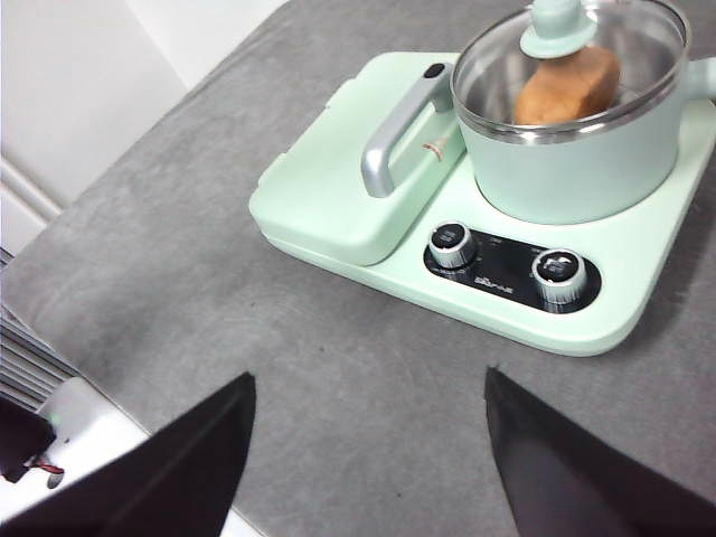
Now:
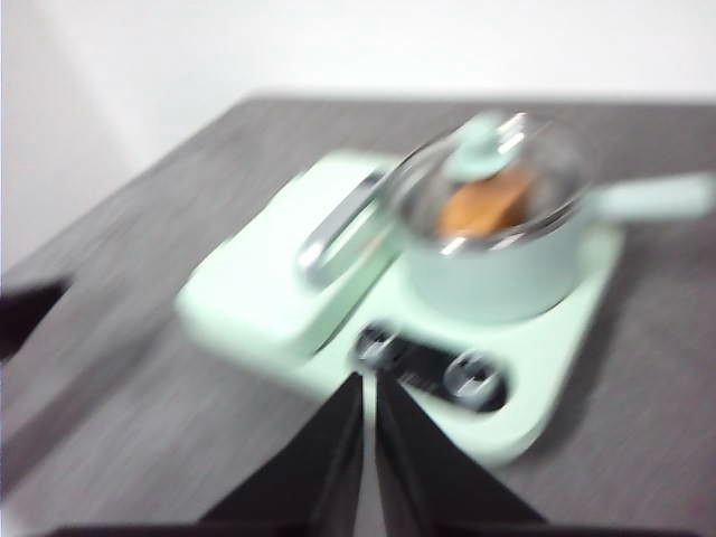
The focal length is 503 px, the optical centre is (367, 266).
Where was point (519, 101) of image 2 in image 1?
out of view
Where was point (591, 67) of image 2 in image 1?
out of view
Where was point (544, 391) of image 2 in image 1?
[634, 286]
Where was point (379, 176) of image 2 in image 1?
[444, 65]
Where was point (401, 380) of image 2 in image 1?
[475, 284]
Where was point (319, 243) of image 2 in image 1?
[382, 143]
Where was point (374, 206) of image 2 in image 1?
[438, 100]
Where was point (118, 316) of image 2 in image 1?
[188, 233]
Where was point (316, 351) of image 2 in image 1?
[387, 256]
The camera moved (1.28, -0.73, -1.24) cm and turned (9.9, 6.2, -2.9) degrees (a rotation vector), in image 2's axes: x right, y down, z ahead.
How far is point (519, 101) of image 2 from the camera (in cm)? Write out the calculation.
Match in image 1: out of view, so can't triangulate
Depth by eye ≈ 77.2 cm
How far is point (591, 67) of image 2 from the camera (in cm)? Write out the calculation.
Match in image 1: out of view, so can't triangulate
Depth by eye ≈ 70.5 cm
